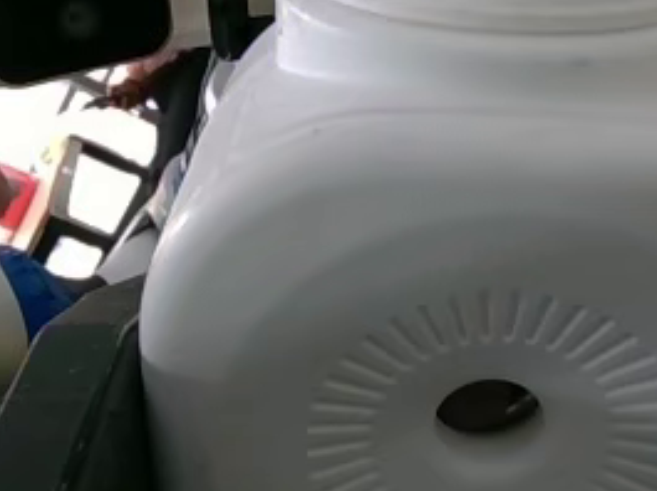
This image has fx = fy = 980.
**Question:** What's the camera depth reading for the surface at <482, 6> (mm)? Format: JSON
**Answer:** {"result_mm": 69}

**Question:** Is the camera more than 100 millimetres away from the surface at <23, 3>? Format: JSON
**Answer:** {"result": true}

**Question:** Please tell me the depth of the surface at <596, 75> as seen from the camera. Answer in mm. Format: JSON
**Answer:** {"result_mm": 68}

**Question:** Calculate the distance from the surface at <596, 75> to the surface at <492, 264>. Answer in mm. Format: JSON
**Answer:** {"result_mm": 15}

